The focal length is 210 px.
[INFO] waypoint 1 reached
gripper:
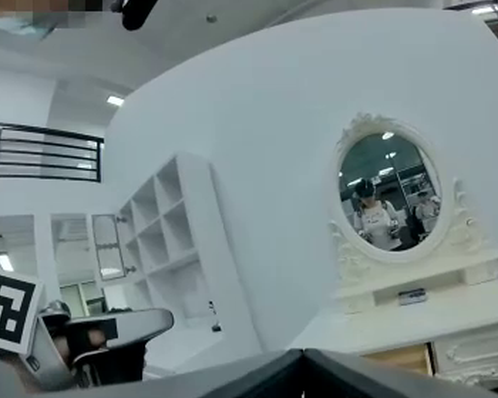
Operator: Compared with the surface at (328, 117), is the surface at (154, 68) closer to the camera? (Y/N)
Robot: N
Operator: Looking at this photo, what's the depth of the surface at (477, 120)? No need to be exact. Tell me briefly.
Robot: 0.6 m or so.
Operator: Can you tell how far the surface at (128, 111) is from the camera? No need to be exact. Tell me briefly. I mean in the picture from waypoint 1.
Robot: It's roughly 2.7 m from the lens.
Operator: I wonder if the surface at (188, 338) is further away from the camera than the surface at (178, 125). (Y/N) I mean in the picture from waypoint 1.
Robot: N
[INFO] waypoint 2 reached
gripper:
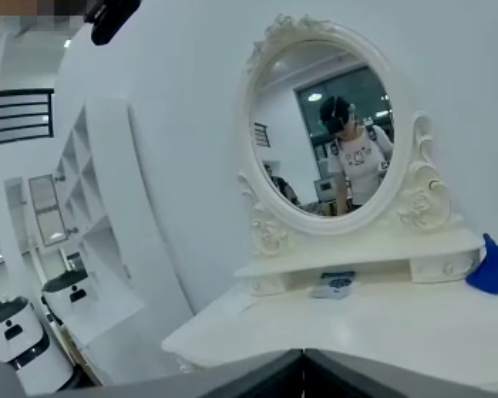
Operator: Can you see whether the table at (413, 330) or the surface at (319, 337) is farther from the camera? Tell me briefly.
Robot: Farther: the surface at (319, 337)
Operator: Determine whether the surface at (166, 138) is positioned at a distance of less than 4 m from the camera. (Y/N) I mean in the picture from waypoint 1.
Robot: Y
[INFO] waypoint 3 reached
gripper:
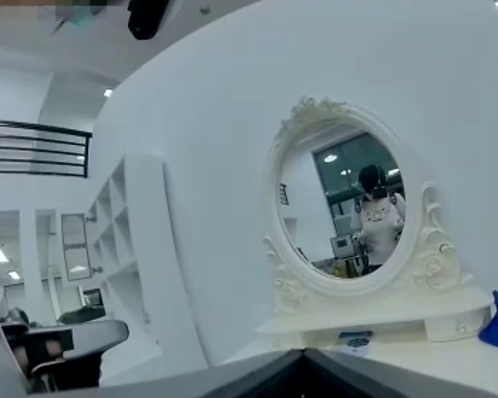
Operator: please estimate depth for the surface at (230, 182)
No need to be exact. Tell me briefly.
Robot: I'd say 1.0 m.
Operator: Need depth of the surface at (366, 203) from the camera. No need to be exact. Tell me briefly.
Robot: 0.6 m, roughly.
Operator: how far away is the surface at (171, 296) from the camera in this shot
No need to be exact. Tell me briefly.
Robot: Around 1.1 m.
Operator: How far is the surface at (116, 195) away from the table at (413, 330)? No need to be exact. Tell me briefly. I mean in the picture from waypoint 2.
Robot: ~1.3 m
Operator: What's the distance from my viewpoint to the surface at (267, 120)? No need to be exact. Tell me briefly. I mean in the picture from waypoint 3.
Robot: Depth: 0.9 m.
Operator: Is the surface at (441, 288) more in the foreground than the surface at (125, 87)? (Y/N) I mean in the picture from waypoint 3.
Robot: Y
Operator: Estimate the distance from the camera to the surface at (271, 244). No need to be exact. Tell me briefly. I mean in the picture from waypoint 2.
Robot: I'd estimate 0.8 m.
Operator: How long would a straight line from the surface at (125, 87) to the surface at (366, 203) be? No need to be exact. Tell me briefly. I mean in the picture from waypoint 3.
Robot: Just about 2.8 m.
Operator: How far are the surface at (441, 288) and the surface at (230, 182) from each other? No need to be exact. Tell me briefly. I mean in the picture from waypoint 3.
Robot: Close to 0.9 m.
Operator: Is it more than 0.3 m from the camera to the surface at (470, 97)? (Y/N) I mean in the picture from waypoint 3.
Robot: Y
